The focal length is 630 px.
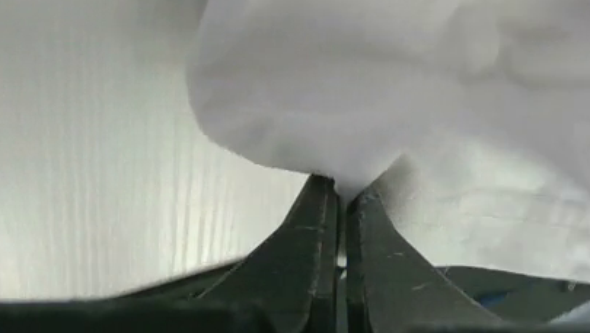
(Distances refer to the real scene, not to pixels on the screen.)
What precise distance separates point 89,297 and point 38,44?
94mm

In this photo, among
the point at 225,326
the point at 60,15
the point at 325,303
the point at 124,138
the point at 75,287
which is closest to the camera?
the point at 225,326

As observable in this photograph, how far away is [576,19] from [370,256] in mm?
203

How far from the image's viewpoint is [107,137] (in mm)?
186

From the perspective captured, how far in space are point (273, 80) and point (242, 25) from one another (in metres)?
0.02

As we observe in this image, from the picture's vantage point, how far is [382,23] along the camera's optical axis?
20.5 centimetres

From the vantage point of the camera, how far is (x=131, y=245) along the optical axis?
8.41 inches

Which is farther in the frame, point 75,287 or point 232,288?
point 75,287

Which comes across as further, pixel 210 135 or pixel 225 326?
pixel 210 135

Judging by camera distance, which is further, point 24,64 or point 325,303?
point 24,64

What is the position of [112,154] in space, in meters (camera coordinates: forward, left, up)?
(0.190, 0.053, 0.004)

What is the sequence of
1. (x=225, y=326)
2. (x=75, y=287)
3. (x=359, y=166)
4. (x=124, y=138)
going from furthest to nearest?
(x=75, y=287)
(x=124, y=138)
(x=359, y=166)
(x=225, y=326)

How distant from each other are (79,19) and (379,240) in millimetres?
103

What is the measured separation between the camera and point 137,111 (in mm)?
185

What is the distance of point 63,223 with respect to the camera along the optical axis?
19.6 cm

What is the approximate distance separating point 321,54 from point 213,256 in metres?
0.09

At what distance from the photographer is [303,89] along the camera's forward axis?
195 millimetres

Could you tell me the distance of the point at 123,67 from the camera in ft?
0.57

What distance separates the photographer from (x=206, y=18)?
6.94 inches

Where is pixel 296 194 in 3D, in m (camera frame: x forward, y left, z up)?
(0.238, -0.001, -0.010)

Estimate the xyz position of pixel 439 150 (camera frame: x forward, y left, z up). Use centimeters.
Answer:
(15.1, -3.5, 0.4)

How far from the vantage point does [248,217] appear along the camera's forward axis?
23.3 cm

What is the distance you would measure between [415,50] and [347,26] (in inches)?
1.26
